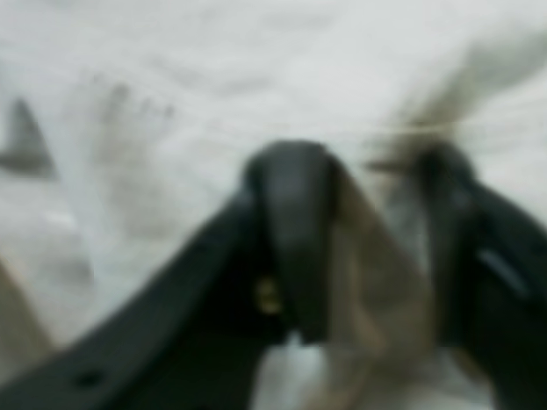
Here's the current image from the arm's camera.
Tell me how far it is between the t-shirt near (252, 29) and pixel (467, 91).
Just about 2.2 inches.
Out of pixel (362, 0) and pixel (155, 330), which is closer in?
Pixel (155, 330) is closer.
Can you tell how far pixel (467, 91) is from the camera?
Approximately 4.2 inches.
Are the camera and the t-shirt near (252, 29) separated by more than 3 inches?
Yes
